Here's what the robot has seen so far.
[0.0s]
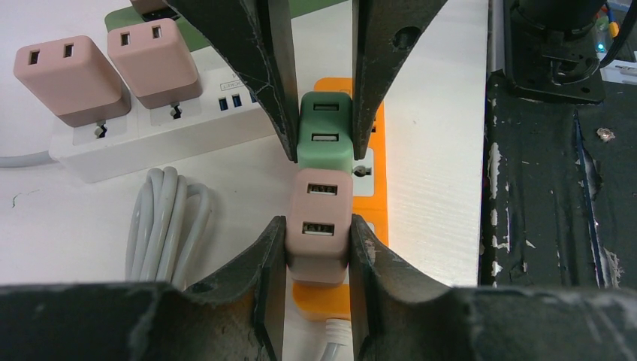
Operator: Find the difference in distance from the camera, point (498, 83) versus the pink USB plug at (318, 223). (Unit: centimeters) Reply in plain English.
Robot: Point (498, 83) is farther from the camera than the pink USB plug at (318, 223) by 14.4 cm.
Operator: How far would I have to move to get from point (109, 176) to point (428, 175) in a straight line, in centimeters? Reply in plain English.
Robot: Point (109, 176) and point (428, 175) sit about 22.5 cm from each other.
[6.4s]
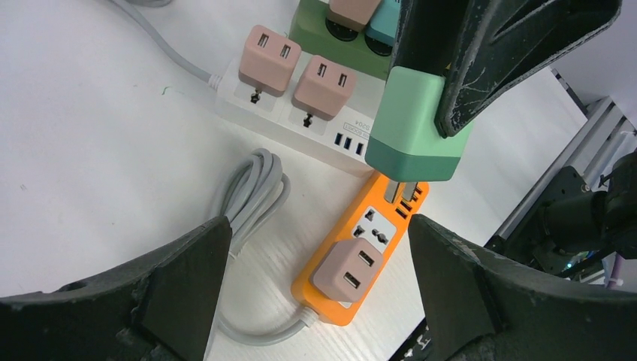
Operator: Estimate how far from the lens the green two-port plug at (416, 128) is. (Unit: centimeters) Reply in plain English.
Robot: The distance between the lens and the green two-port plug at (416, 128) is 12.8 cm.
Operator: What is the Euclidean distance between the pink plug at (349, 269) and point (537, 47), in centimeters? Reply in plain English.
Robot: Taking depth into account, the pink plug at (349, 269) and point (537, 47) are 15.6 cm apart.
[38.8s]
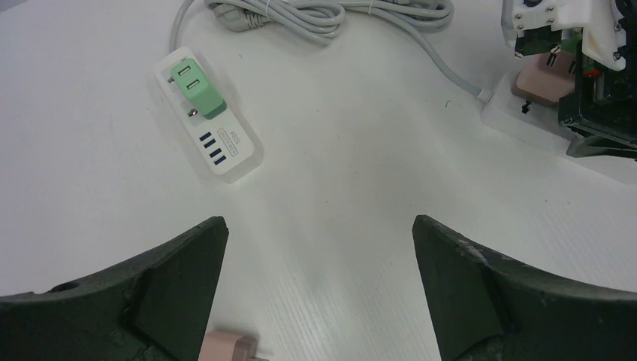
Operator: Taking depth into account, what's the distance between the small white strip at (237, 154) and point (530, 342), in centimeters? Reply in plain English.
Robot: The segment joining the small white strip at (237, 154) and point (530, 342) has a length of 29.1 cm.
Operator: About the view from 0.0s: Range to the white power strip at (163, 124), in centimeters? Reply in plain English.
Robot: The camera is separated from the white power strip at (163, 124) by 21.4 cm.
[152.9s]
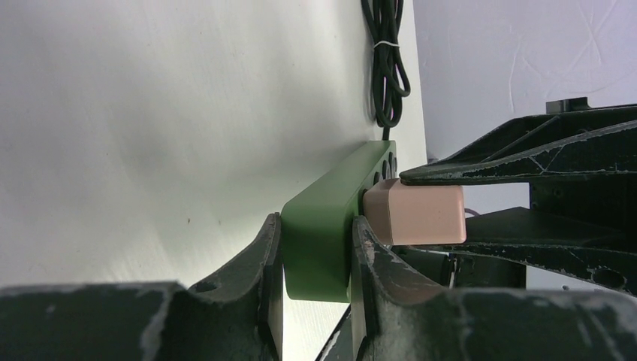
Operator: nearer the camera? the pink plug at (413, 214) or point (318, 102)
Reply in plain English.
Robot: From the camera's viewpoint, the closer of the pink plug at (413, 214) and point (318, 102) is the pink plug at (413, 214).
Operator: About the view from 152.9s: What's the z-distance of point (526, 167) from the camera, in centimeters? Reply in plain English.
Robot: The range from the camera to point (526, 167) is 13.1 cm.
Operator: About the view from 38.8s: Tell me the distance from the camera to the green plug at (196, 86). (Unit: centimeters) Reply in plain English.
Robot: The green plug at (196, 86) is at a depth of 29.3 cm.
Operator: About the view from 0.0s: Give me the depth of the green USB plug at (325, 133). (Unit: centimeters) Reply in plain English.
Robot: The camera sees the green USB plug at (325, 133) at a depth of 14.7 cm.
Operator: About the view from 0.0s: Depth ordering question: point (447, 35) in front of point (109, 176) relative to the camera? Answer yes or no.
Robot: no
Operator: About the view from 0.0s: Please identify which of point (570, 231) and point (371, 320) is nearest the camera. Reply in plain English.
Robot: Weighing point (570, 231) against point (371, 320) for camera distance, the nearer is point (371, 320).
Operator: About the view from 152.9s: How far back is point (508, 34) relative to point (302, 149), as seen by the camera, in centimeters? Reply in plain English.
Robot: Relative to the camera, point (508, 34) is deeper than point (302, 149) by 26.8 cm.
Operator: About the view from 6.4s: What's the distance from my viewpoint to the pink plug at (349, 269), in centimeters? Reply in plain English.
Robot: The camera depth at the pink plug at (349, 269) is 21.4 cm.
